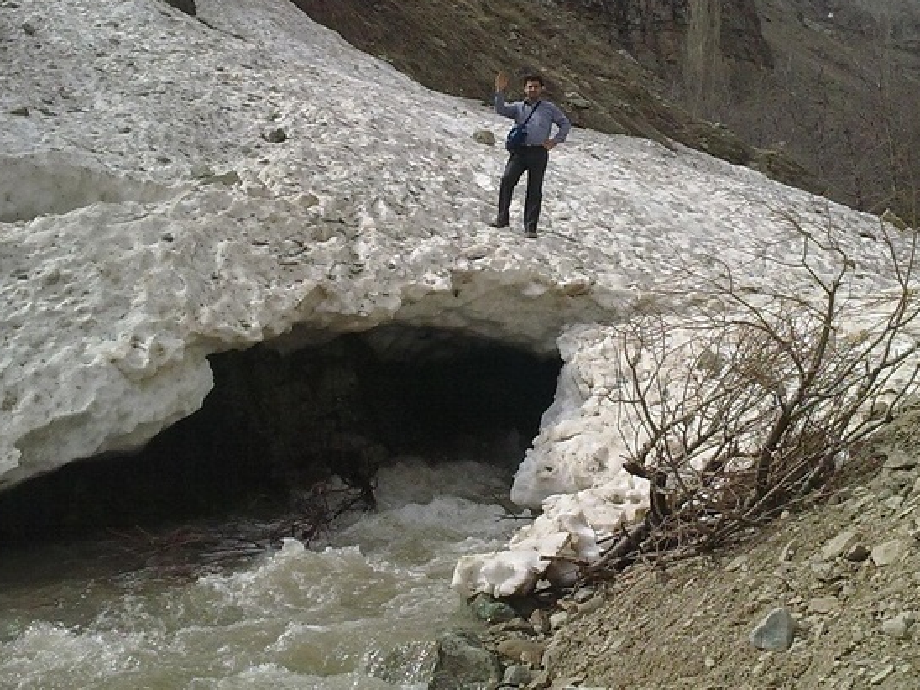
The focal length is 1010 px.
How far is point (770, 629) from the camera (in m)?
3.788
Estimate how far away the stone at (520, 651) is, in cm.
461.3
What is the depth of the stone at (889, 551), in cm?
387.1
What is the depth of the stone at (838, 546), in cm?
410.5
